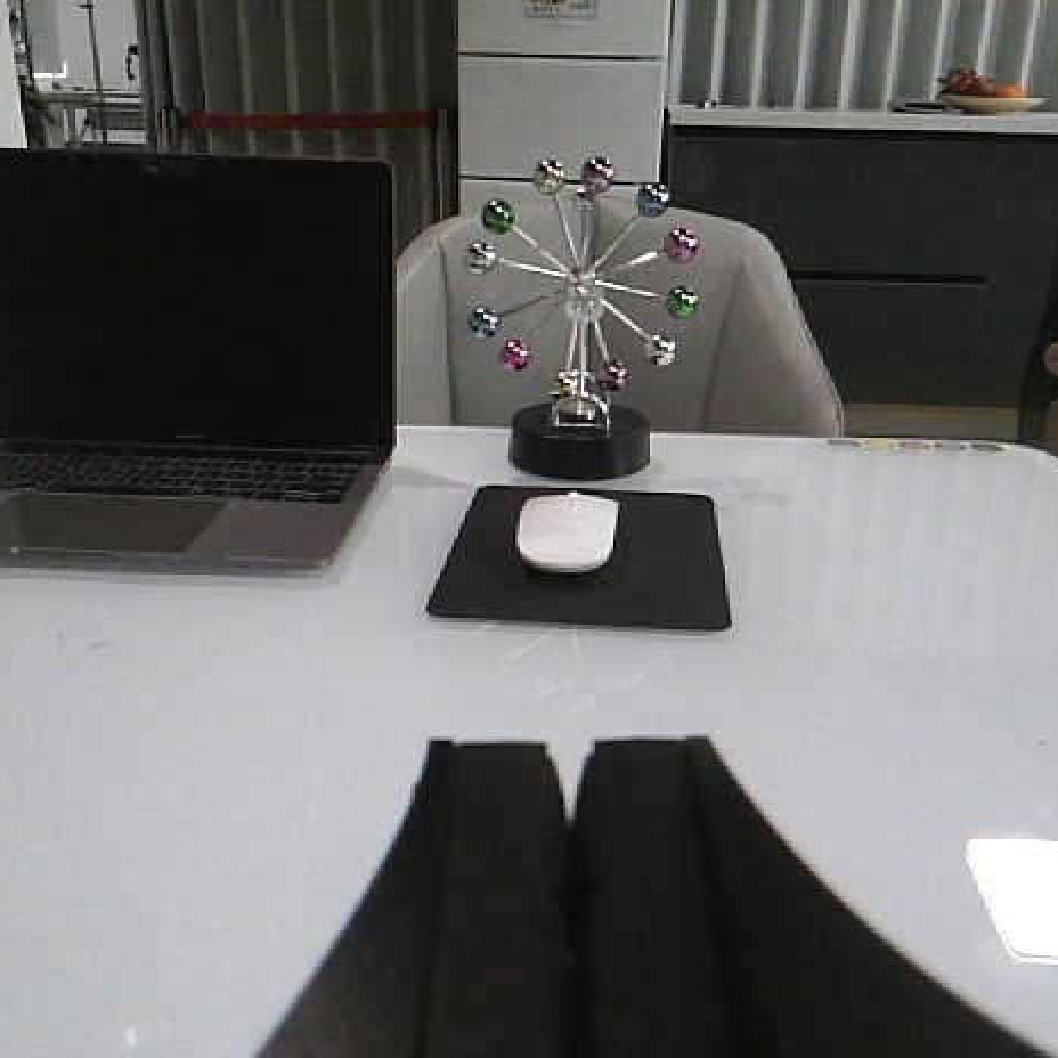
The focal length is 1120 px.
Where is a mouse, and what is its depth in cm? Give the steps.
Position in the image: (566, 530)
Endpoints: (517, 524), (612, 539)
Size in pixels = √((612 − 517)² + (539 − 524)²) = 96 px
Actual size ≈ 5.8 cm
Distance = focal length × actual size ÷ size in pixels = 1120 × 5.8 ÷ 96 = 67.7 cm
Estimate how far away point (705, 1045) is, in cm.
7.9
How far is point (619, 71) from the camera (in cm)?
309.1
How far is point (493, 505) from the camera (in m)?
0.753
